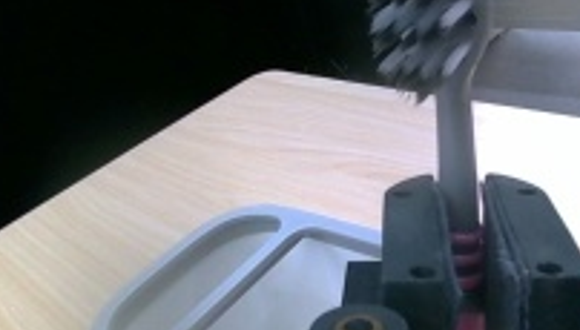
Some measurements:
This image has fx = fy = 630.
lens-to-surface at column 532, row 73 distance (cm) ... 190.8
the surface at column 228, row 33 camera range (cm) ... 159.8
distance from camera to the surface at column 222, row 153 (cm) ... 55.6
the surface at column 211, row 248 camera distance (cm) ... 23.5
the surface at column 357, row 121 depth estimate (cm) ... 52.2
the surface at column 47, row 133 depth from viewpoint (cm) ... 136.1
the surface at column 412, row 113 depth value (cm) ... 50.3
